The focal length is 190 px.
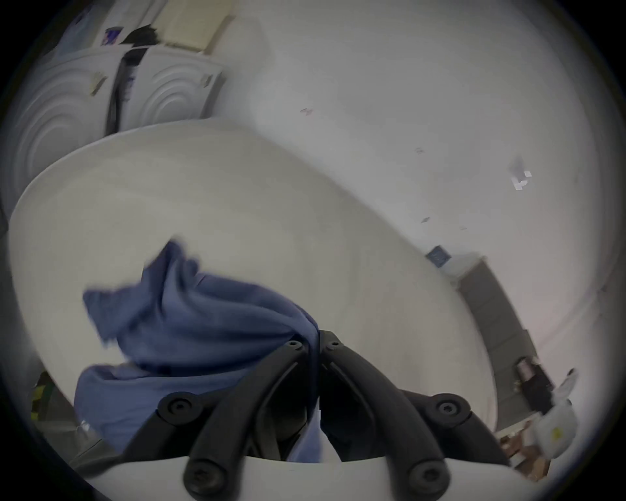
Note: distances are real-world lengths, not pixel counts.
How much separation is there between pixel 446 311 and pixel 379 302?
1.784ft

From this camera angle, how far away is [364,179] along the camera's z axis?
101.1 centimetres

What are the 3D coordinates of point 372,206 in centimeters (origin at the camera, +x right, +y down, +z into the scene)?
(36.4, -27.5, 108.9)

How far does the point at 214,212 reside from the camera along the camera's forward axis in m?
0.36

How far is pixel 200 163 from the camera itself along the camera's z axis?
1.422ft

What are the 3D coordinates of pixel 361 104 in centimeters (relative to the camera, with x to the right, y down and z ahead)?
(25.7, -78.8, 77.5)

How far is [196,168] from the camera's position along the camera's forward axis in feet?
1.35

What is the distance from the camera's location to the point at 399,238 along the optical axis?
99.6 cm

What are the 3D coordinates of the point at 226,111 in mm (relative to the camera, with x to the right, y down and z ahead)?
(-569, -909, 900)

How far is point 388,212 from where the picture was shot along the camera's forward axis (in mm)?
1091

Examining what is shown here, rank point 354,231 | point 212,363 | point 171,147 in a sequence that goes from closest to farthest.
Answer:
point 212,363 < point 171,147 < point 354,231

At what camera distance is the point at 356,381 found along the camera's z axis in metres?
0.06

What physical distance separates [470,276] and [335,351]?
4.950ft

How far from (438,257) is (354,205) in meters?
0.82

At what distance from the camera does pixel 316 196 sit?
697 mm

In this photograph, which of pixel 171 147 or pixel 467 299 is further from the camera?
pixel 467 299

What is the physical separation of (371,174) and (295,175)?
19.56 inches

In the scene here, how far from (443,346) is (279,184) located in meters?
0.82

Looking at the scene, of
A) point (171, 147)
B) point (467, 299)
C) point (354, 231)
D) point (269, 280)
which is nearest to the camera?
point (269, 280)

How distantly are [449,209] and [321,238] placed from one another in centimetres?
100.1

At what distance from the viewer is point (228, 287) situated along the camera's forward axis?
20.8cm

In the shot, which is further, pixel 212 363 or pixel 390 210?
pixel 390 210

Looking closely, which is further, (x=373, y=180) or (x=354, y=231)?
(x=373, y=180)
